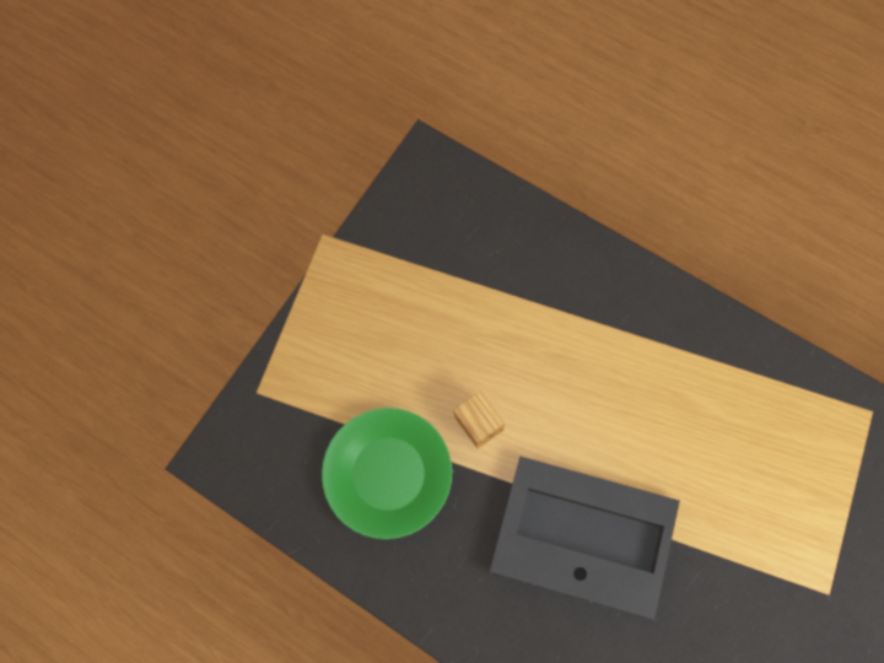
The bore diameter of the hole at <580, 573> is 14 mm.
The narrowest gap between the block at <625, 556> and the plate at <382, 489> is 65 mm.
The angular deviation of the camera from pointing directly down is 16°.
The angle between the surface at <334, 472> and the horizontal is 28°.
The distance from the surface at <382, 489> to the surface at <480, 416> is 142 mm.
